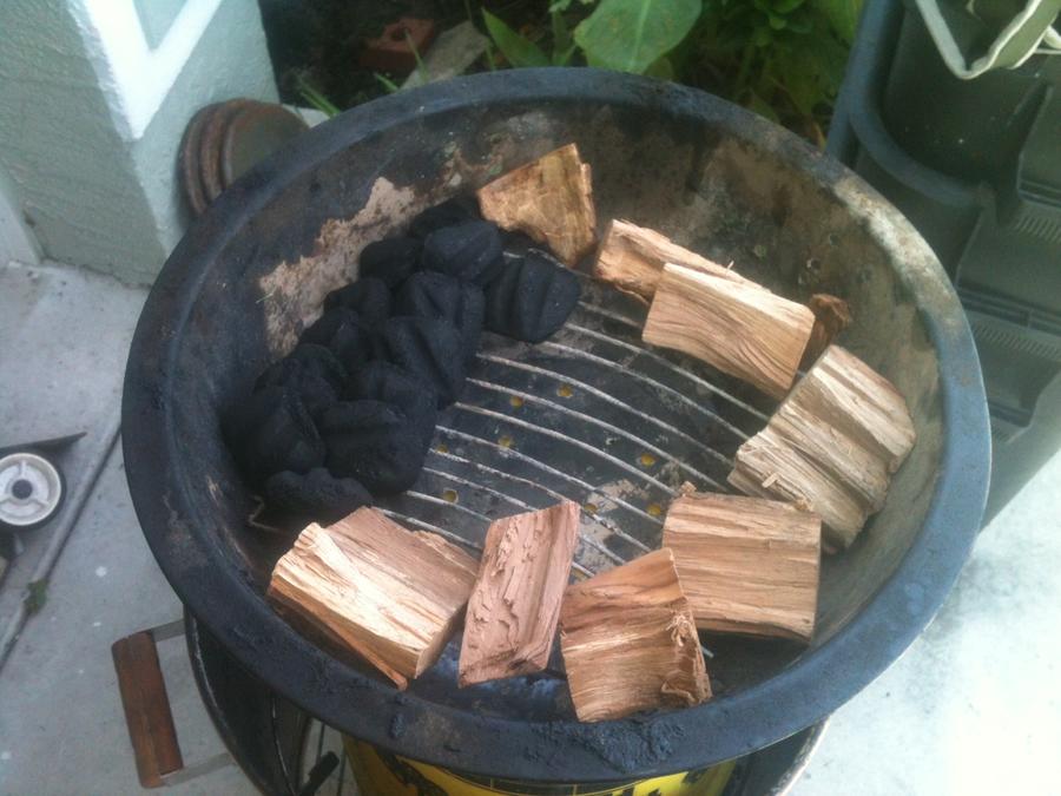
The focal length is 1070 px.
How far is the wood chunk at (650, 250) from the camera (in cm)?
59.9
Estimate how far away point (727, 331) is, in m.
0.55
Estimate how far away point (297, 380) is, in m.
0.51
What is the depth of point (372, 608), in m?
0.45
